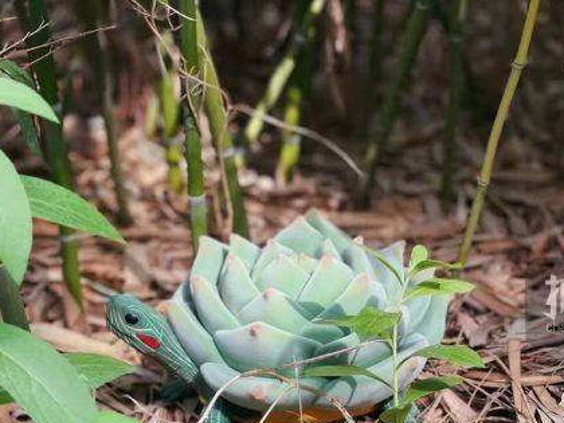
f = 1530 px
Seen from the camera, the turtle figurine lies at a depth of 0.917 metres.
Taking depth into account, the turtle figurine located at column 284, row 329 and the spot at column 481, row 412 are 0.150 metres apart.
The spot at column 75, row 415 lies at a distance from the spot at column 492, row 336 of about 0.407 metres.
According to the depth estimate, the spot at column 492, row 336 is 1.068 metres from the camera.
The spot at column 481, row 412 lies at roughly 0.975 metres from the camera.
